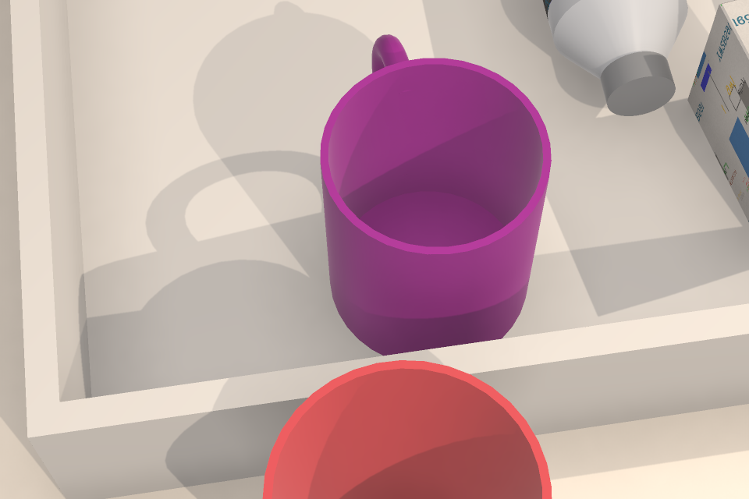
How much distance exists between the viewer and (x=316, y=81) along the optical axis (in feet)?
2.158

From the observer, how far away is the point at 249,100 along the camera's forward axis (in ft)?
2.143

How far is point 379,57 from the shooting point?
578 mm

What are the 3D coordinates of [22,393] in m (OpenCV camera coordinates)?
(-0.146, 0.060, 0.590)

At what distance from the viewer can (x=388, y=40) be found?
1.851 ft

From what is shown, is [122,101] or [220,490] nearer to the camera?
[220,490]

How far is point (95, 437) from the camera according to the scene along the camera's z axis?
0.510 meters

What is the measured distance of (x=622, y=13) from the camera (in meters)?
0.609

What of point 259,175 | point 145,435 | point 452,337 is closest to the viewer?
point 145,435

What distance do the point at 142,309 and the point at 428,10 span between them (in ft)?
0.657

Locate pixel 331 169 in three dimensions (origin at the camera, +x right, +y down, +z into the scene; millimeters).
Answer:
(-16, -30, 542)

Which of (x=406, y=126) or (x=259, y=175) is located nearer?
(x=406, y=126)

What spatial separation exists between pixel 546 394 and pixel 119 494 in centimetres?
17.4

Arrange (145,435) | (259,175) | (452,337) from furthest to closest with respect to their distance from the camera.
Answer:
(259,175)
(452,337)
(145,435)

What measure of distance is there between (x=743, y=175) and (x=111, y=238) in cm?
27.4

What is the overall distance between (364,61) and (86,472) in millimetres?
237

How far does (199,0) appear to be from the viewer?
0.680 meters

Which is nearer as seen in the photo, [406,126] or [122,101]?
[406,126]

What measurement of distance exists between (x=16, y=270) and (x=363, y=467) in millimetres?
190

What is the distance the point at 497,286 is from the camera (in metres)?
0.541

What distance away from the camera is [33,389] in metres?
0.509

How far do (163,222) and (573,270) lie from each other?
179 millimetres

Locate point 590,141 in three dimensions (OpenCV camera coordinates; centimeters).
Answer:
(9.7, -4.9, 64.1)
